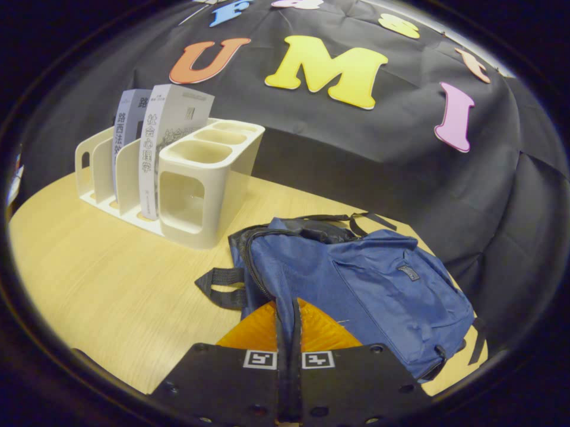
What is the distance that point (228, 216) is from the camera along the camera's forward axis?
315 mm

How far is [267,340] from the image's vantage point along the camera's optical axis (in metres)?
0.080

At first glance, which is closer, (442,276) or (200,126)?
(442,276)

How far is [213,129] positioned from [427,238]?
0.807 metres

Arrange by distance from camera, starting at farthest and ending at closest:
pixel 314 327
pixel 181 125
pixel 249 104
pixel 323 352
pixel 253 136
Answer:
1. pixel 249 104
2. pixel 253 136
3. pixel 181 125
4. pixel 314 327
5. pixel 323 352

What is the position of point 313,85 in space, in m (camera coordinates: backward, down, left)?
(-0.493, -0.469, -0.090)

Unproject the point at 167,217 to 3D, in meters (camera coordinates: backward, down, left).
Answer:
(-0.271, 0.003, 0.186)

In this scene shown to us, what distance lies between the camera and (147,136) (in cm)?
22.6

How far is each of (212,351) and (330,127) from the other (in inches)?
24.75

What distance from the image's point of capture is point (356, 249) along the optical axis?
307 millimetres

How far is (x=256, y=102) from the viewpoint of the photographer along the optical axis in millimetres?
541

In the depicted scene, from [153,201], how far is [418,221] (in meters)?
0.807

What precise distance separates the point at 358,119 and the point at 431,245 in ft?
1.982

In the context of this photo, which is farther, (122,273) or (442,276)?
(442,276)

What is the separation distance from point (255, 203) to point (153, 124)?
0.299 metres

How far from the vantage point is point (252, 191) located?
1.698ft

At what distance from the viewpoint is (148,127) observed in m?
0.215

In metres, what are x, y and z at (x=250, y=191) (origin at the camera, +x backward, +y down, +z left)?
(-0.510, -0.067, 0.089)

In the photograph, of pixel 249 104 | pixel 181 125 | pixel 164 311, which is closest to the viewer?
pixel 164 311

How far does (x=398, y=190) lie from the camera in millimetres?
585

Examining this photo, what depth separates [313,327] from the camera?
95 mm

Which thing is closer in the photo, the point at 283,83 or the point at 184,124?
the point at 184,124

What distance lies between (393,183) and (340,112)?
313 millimetres
